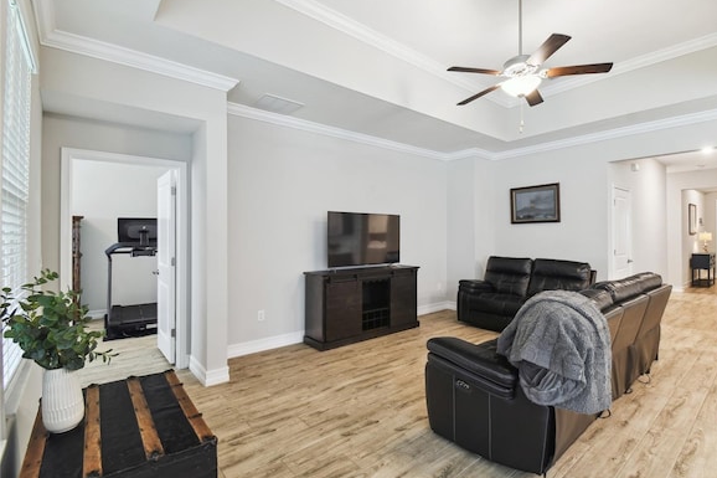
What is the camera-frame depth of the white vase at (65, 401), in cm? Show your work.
Edges: (62, 368), (62, 433)
Actual span parallel to the image plane ≈ 24.1 cm
Span in pixels = 433 − 368 = 65 px
Focal length ≈ 370 px
Depth = focal length × actual span / span in pixels = 370 × 24.1 / 65 = 137.2 cm
